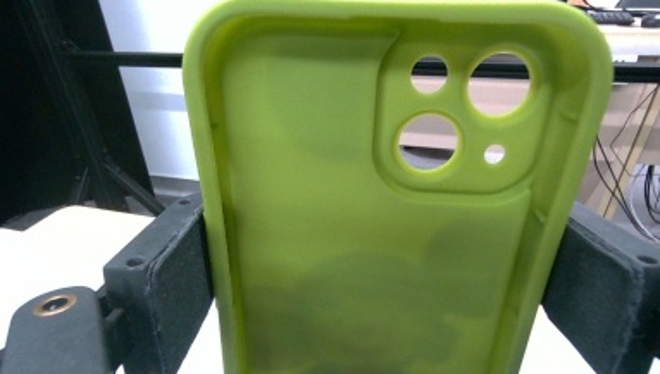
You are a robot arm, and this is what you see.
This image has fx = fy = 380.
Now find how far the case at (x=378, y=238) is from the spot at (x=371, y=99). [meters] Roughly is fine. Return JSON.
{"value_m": 0.03}
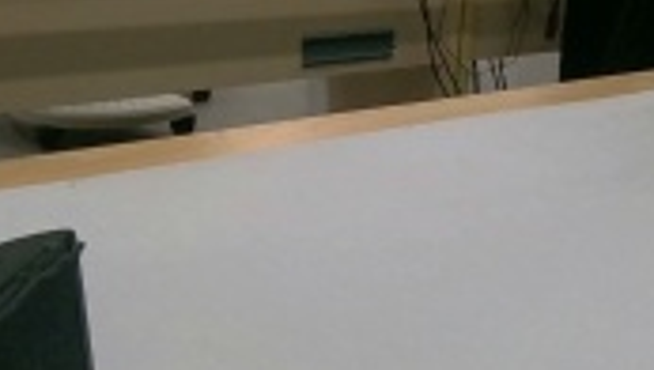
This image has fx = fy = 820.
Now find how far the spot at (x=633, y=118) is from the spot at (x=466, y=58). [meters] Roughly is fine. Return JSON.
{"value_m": 1.28}
